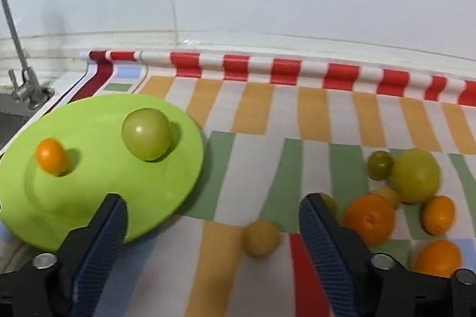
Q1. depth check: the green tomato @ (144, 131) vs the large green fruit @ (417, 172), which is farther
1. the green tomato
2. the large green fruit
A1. 1.

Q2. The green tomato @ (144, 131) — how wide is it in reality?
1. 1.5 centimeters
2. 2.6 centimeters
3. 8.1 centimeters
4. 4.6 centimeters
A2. 4.

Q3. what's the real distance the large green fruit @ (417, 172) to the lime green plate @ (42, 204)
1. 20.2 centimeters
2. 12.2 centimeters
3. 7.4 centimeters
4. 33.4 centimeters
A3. 4.

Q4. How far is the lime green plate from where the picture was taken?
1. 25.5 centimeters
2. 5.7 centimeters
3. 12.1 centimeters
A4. 1.

